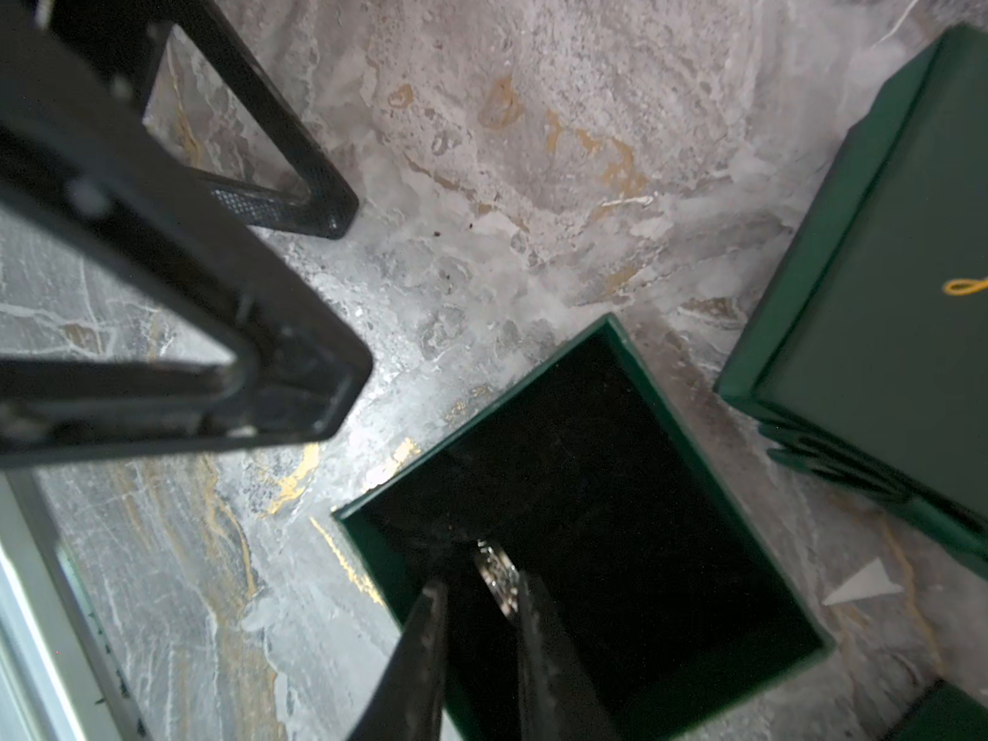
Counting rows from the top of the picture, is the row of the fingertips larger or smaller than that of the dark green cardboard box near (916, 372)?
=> Larger
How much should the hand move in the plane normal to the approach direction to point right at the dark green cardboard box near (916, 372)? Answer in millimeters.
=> 86 millimeters right, 50 millimeters up
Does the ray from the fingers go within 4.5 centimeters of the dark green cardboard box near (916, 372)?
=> No
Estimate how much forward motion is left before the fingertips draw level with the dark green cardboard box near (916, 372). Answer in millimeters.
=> 12 millimeters
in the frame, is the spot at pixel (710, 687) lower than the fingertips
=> Yes
